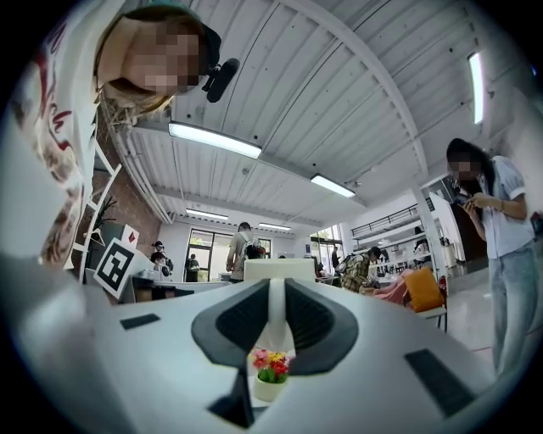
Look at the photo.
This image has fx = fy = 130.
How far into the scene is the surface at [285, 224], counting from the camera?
~4.86m
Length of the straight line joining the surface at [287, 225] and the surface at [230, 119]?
~3.99m
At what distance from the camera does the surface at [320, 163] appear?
~2.26m
